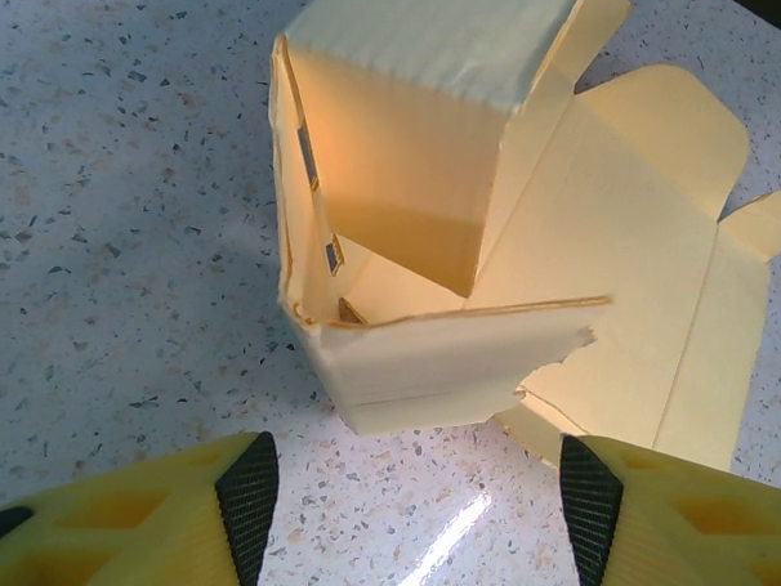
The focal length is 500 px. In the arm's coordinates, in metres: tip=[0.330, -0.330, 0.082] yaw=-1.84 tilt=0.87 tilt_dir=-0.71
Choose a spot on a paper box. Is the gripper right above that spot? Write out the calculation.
Paper box: pixel (480, 213)
Going straight down, the gripper lands at: (318, 447)
Gap right in the image ≈ -0.001 m
Gap up in the image ≈ 0.040 m
Image right, in the arm's axes = (cos(yaw), sin(yaw)) = (cos(-1.84), sin(-1.84)) = (-0.266, -0.964)
Image up, in the arm's axes = (-sin(yaw), cos(yaw)) = (0.964, -0.266)
Move = gap right · image right + gap up · image up = -0.001 · (-0.266, -0.964) + 0.040 · (0.964, -0.266) = (0.039, -0.010) m
Target = tip + move = (0.330, -0.330) + (0.039, -0.010) = (0.369, -0.340) m
Length of the move = √(0.039² + (-0.010)²) = 0.040 m
Lined up (within 0.02 m)? 0.040 ≥ 0.02, so no
